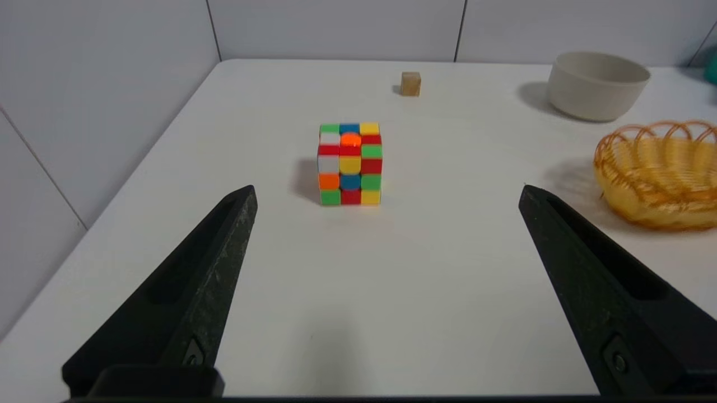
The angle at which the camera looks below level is 42°.
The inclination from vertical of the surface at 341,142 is 88°.
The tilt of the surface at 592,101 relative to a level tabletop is 80°.
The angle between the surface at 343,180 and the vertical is 0°.
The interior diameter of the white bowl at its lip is 10.1 centimeters.
